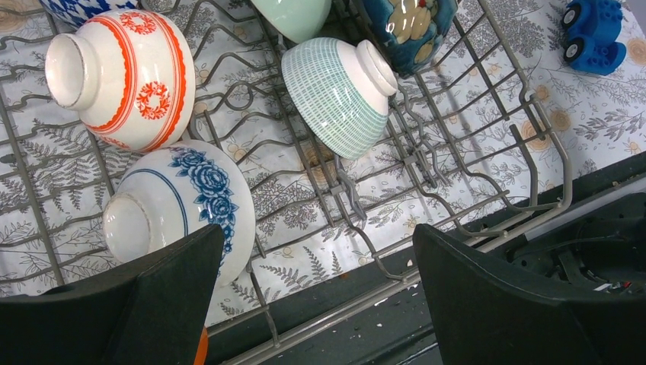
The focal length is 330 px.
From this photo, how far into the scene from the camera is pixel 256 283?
10.39 inches

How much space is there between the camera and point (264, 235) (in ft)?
1.003

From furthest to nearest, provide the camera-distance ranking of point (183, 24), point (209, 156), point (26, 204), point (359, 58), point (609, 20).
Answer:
point (609, 20) → point (183, 24) → point (26, 204) → point (359, 58) → point (209, 156)

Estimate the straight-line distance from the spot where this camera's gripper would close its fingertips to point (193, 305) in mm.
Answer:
61

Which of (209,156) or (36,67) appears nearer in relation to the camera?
(209,156)

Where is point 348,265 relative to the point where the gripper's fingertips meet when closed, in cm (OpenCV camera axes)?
(2.5, 5.7, 16.4)

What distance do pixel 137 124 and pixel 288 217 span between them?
14.8cm

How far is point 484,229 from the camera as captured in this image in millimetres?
346

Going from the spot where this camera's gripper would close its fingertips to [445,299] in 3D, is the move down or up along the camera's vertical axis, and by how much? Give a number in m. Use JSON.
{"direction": "down", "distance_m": 0.021}

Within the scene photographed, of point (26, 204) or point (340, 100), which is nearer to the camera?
point (340, 100)

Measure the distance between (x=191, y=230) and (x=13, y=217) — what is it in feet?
0.628

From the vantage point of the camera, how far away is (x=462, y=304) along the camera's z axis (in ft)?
0.326

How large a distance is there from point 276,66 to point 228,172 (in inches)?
6.32

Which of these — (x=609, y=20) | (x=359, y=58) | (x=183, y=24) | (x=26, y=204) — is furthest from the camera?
(x=609, y=20)

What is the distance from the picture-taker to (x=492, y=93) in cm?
31.0

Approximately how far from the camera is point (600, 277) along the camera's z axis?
329mm

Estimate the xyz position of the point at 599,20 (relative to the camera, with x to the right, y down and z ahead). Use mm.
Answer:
(325, -196, 383)

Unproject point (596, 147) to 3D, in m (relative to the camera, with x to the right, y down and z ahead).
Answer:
(0.329, -0.047, 0.392)

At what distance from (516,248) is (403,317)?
142 mm

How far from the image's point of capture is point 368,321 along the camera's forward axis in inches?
12.03

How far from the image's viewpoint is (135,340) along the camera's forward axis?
7.9cm

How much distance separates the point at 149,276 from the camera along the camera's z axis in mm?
86

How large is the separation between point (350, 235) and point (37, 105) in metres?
0.310

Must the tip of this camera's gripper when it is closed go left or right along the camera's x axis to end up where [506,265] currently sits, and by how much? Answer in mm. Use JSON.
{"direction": "right", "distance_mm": 55}

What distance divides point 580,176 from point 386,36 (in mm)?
296

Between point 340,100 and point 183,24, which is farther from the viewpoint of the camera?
point 183,24

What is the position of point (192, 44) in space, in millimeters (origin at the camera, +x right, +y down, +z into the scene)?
(-134, -144, 329)
